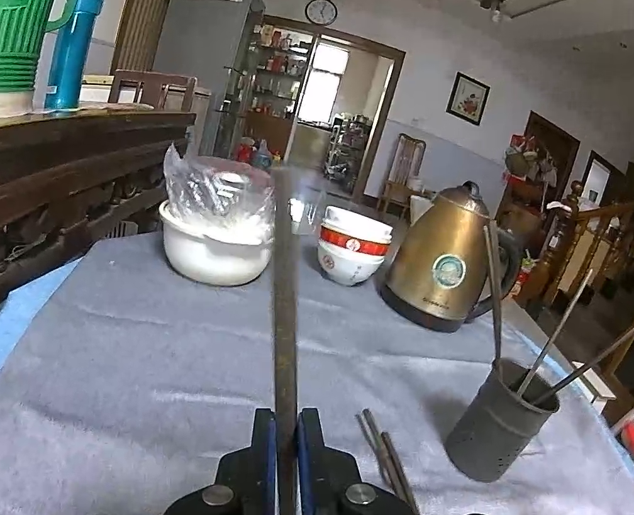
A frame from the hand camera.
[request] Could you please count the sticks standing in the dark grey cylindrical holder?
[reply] Three sticks
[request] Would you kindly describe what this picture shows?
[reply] A gripper holds an upright stick over a table covered with a grey cloth, with a gold kettle, white bowls and a dark holder of sticks on it, and a home interior behind.
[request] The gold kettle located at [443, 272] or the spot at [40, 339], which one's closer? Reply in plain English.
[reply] The spot at [40, 339] is nearer the lens.
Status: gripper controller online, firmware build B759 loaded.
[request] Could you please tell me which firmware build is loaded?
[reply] Build B759
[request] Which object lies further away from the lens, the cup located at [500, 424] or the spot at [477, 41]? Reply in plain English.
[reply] Probably the spot at [477, 41].
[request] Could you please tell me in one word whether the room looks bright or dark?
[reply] Bright
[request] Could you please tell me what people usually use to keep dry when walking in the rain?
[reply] An umbrella
